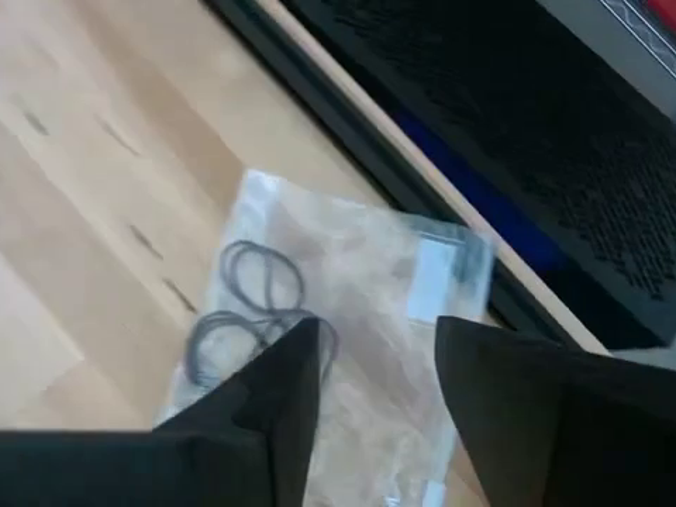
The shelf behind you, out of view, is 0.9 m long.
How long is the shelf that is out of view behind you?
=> 0.9 m
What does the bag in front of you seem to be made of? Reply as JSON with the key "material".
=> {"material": "clear plastic"}
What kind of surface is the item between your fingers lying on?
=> It is lying on a light wooden surface.
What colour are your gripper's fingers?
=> My gripper's fingers are black.
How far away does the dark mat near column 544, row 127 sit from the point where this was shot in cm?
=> 51.2
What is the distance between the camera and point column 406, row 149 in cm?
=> 28.4
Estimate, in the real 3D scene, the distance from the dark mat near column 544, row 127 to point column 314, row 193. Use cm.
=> 35.6
